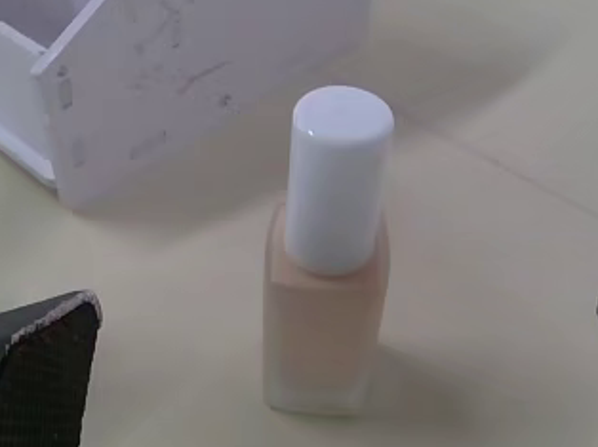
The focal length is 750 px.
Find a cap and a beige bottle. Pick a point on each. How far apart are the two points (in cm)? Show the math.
Cap: at (343, 122), depth ≈ 17.3 cm
Beige bottle: at (326, 259), depth ≈ 19.4 cm
Gap across the image ≈ 3.2 cm
Depth gap = 19.4 − 17.3 = 2.1 cm
Distance = √(gap across the image² + depth gap²) = √(3.2² + 2.1²) = 3.8 cm
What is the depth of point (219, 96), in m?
0.330
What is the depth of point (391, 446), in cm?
22.9
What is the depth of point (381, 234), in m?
0.204
